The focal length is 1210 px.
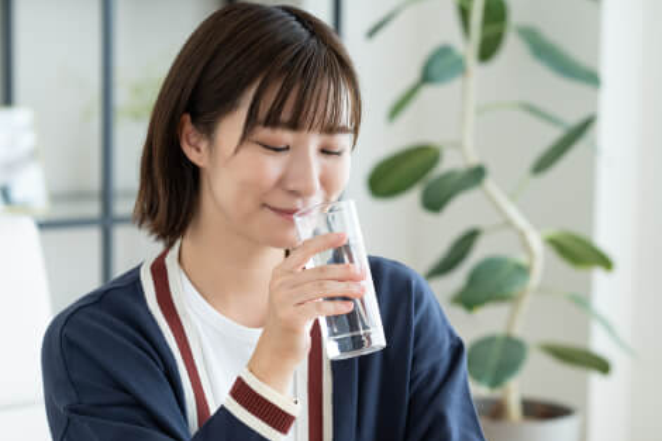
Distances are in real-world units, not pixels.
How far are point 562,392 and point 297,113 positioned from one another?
7.29 ft

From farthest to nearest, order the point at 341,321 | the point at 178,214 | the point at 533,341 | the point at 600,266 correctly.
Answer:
1. the point at 533,341
2. the point at 600,266
3. the point at 178,214
4. the point at 341,321

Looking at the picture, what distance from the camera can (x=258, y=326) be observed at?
1.39 meters

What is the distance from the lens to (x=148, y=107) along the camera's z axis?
342 centimetres

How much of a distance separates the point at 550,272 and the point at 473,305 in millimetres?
574

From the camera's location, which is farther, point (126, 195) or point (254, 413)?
point (126, 195)

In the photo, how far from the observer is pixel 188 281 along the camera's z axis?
1.39m

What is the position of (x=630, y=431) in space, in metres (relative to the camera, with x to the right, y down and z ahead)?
(0.82, 0.58, 3.25)

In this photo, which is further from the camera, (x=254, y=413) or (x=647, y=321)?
(x=647, y=321)

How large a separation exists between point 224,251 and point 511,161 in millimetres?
2148

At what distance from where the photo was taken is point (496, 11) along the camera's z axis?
3.03 metres

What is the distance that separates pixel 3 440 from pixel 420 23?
7.43 ft

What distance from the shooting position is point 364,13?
365 cm

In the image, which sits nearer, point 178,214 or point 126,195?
point 178,214

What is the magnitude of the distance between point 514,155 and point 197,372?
2227mm

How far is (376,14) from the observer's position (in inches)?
144

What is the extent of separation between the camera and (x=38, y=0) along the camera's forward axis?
332 centimetres

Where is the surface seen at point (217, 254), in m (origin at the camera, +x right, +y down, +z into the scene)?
(-0.13, 0.04, 1.40)

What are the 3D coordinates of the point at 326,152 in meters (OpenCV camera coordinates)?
(-0.01, -0.07, 1.30)

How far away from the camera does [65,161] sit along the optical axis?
3422mm

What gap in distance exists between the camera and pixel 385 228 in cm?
377

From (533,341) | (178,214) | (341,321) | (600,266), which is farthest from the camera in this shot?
(533,341)

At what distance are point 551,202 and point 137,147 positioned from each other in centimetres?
121
